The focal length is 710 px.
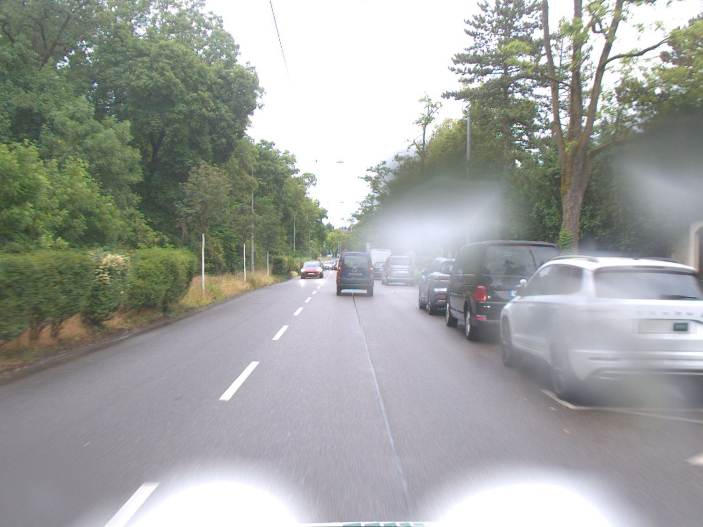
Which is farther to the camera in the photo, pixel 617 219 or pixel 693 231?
pixel 617 219

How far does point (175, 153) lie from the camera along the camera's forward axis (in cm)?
4294

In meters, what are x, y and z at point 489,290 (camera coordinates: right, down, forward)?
(2.65, 0.51, 13.58)

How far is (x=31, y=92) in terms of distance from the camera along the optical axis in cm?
3619

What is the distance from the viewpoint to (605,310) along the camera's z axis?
7.61 m

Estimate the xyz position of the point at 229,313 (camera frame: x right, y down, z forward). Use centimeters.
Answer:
(-352, 137, 2048)

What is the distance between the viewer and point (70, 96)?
39055 millimetres

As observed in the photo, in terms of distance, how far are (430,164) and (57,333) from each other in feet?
167

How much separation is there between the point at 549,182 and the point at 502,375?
16.1m

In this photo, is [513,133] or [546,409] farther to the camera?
[513,133]

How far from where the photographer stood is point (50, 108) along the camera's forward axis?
3411cm

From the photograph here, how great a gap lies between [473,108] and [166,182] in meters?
21.0

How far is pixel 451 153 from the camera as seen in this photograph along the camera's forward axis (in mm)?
49433

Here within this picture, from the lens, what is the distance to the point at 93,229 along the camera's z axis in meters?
29.9

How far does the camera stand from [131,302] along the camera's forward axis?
652 inches

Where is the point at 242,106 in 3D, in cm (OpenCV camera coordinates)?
(-706, -973, 4603)

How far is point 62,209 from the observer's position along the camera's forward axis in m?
28.5

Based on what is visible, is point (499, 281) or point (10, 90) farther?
point (10, 90)

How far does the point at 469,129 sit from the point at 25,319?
3955cm

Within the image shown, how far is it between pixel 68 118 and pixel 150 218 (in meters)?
8.26

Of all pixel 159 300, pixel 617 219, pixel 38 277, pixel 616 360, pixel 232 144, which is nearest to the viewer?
pixel 616 360

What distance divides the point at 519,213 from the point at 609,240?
20.5 ft

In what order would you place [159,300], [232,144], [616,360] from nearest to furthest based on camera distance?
[616,360]
[159,300]
[232,144]
